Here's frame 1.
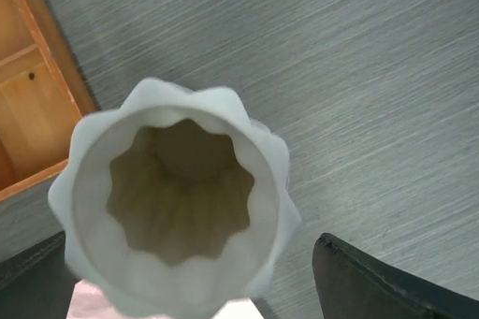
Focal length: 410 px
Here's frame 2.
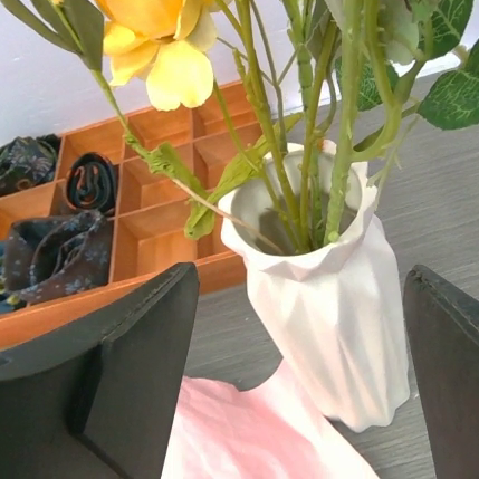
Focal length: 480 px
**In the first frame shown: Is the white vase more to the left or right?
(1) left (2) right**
(1)

